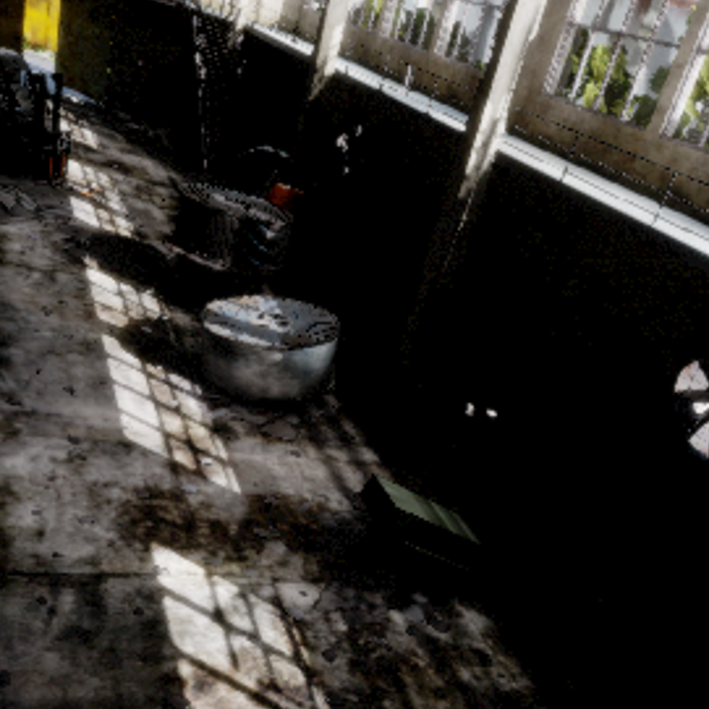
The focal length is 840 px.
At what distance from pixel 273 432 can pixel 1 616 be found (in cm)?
533

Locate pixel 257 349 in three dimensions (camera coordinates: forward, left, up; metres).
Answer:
(12.26, 1.35, -0.02)

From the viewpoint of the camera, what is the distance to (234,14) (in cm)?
3087

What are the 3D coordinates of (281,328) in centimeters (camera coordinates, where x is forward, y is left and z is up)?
(1293, 106, 28)

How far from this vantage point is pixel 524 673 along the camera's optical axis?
8128mm

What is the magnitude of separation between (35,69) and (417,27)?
97.2 feet

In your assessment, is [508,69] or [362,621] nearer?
[362,621]

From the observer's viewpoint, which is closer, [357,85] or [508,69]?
[508,69]

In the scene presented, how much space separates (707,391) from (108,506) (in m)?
8.83

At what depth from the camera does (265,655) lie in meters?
7.45

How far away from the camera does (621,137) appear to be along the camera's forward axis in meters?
15.8

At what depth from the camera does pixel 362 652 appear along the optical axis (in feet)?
25.7

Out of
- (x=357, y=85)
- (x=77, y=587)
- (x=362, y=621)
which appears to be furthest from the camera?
(x=357, y=85)

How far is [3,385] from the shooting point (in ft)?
36.7

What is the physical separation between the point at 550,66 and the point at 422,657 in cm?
1384

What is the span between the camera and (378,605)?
8.63 m

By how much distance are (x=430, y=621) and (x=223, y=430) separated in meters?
4.37

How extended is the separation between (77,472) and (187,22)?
27.4 meters

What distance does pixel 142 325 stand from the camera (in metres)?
14.5

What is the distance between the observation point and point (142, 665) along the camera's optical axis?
6.94 m

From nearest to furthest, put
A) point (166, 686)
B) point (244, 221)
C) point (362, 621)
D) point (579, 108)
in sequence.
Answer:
point (166, 686) < point (362, 621) < point (244, 221) < point (579, 108)

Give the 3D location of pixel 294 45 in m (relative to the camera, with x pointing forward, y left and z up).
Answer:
(27.03, 1.64, 8.53)
